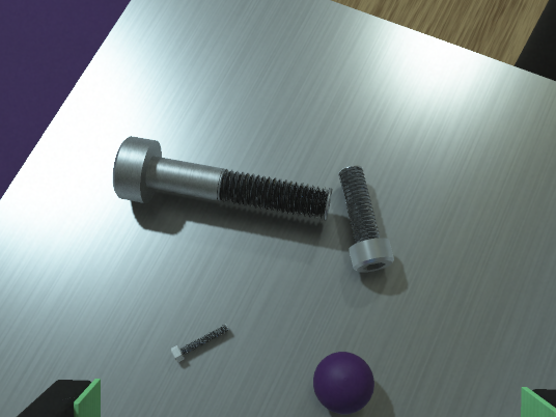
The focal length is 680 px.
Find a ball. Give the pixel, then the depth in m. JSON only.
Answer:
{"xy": [343, 383], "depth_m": 0.274}

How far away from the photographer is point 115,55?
0.363m

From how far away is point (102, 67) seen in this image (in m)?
0.360

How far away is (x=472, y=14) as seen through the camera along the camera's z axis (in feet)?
3.870

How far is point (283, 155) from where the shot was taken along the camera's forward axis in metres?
0.338

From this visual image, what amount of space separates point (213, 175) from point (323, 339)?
0.089 metres

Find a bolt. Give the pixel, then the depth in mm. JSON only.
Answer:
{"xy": [196, 343], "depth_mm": 302}

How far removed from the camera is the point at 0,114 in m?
0.353

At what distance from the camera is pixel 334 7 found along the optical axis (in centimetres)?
36.8

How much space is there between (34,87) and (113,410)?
17.5 cm

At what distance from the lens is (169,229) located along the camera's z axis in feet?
1.070

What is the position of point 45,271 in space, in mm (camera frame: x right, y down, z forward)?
(-112, 30, 321)

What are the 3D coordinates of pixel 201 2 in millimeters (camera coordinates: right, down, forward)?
(-42, -113, 373)

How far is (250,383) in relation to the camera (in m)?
0.299
